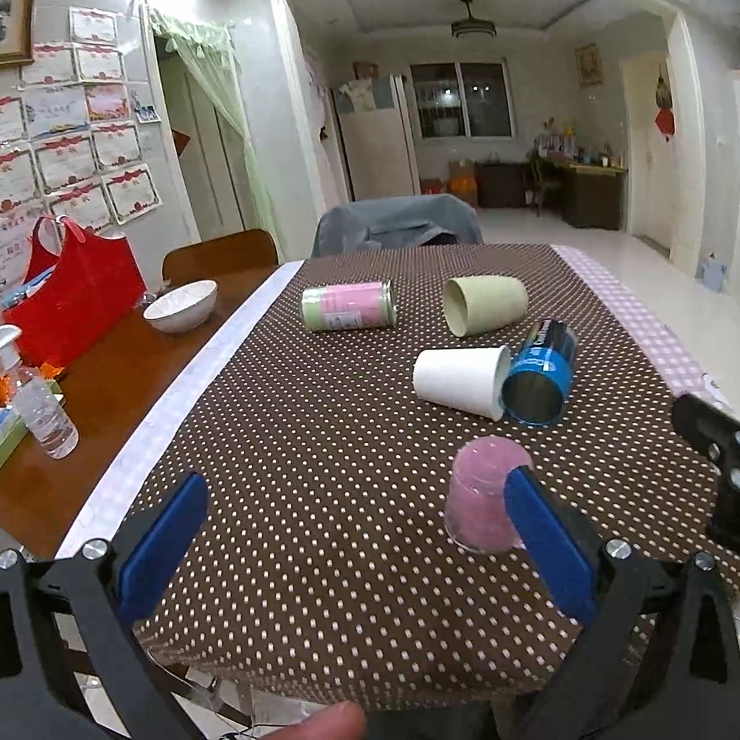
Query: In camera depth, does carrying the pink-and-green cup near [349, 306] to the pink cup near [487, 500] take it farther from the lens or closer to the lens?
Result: closer
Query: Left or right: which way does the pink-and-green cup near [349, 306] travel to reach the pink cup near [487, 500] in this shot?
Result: right
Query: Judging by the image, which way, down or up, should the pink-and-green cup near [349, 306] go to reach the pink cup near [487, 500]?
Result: down
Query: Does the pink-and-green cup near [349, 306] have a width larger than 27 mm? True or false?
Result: true
